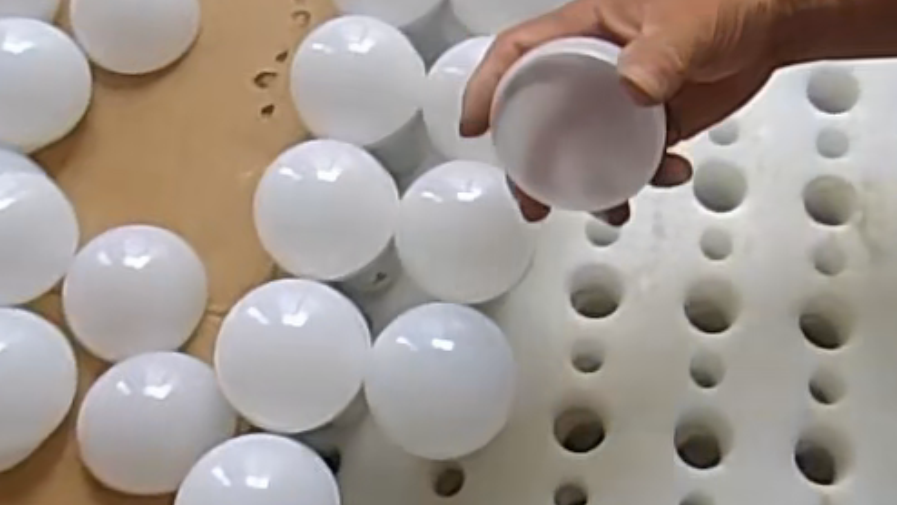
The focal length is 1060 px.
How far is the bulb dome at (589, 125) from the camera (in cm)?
40.4
